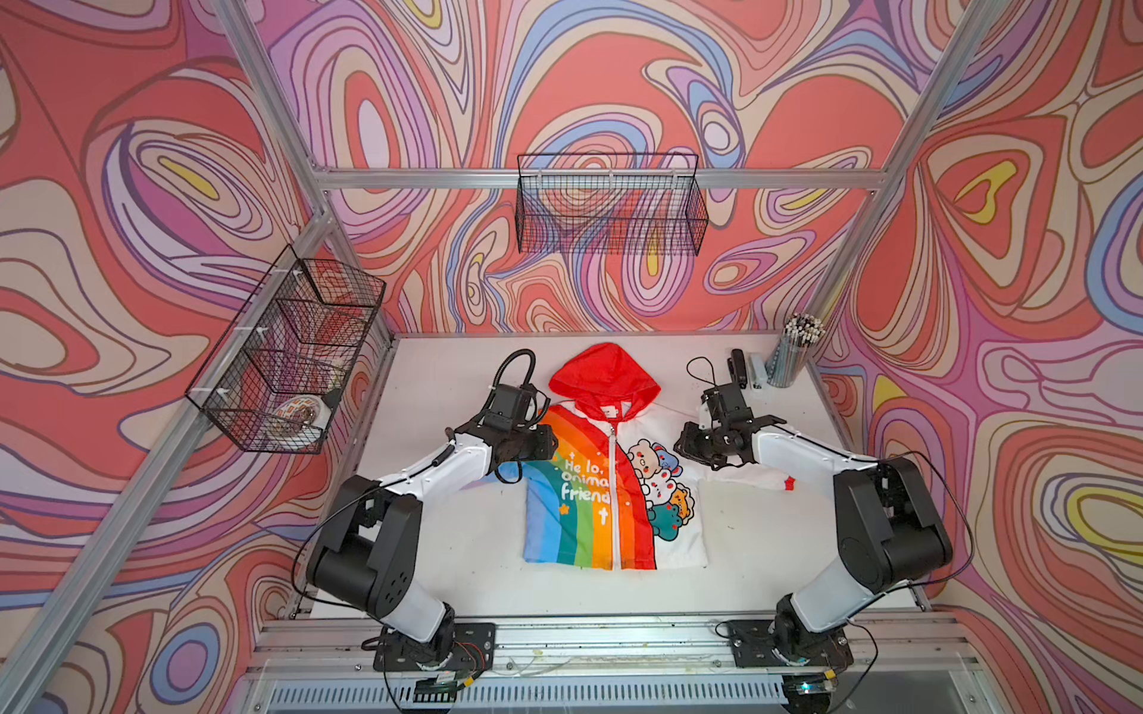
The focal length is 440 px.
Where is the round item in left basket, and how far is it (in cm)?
(297, 415), 74.8 cm
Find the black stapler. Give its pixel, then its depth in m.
(738, 370), 1.101 m
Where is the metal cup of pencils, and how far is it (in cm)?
(786, 361), 104.6 cm
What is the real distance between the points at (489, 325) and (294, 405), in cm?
58.2
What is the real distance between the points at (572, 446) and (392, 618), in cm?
53.2
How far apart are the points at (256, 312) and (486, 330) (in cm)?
58.6
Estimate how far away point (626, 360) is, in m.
1.143
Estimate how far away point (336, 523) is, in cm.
46.2
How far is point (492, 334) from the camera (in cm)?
125.7
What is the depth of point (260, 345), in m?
0.732
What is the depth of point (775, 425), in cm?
67.2
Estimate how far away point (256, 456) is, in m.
0.772
